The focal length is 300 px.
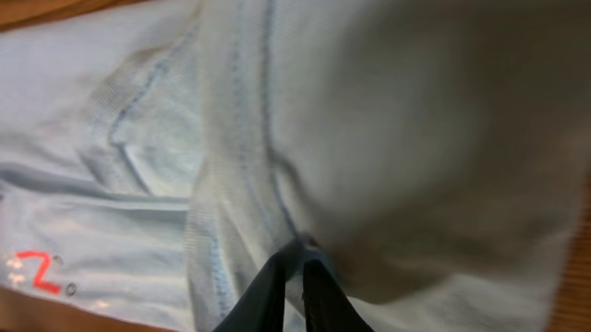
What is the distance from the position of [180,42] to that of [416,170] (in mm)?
85

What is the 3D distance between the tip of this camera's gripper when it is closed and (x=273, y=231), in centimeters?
1.8

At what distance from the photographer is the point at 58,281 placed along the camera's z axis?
0.876ft

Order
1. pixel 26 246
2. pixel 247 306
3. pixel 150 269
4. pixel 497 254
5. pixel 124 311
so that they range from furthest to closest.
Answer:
pixel 26 246 → pixel 124 311 → pixel 150 269 → pixel 497 254 → pixel 247 306

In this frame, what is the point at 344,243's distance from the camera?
9.9cm

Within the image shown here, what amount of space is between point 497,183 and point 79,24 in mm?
178

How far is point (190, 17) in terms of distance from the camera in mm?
105

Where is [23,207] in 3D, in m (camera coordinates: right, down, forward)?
(-0.206, 0.032, 0.227)

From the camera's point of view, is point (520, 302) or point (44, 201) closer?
point (520, 302)

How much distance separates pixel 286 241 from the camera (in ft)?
0.350

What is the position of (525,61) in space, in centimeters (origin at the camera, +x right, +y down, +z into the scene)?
(5.4, -2.4, 6.9)

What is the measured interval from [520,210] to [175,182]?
0.398 ft

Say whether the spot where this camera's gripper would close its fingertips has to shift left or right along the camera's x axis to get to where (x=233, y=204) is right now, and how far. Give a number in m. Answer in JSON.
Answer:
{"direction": "left", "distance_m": 0.022}

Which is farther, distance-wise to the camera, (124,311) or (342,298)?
(124,311)

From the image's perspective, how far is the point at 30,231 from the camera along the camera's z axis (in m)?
0.250

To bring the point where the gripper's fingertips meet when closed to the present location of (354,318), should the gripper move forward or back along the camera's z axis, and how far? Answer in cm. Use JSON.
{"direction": "back", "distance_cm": 3.7}

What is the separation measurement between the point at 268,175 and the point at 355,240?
0.117ft

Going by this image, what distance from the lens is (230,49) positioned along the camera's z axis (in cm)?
9.3

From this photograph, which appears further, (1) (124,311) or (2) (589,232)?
(1) (124,311)

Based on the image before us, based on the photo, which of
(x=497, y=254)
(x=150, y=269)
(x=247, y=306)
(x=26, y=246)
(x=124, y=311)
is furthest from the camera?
(x=26, y=246)

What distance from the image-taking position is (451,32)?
0.071 metres

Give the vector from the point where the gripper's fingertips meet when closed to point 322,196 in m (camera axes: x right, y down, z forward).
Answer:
(0.010, -0.025, 0.002)

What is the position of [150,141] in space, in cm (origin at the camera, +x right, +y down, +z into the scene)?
(-5.3, -0.9, 11.1)

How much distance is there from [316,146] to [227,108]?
0.032 metres

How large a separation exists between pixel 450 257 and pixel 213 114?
3.44 inches

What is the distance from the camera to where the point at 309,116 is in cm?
9.0

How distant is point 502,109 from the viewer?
0.238ft
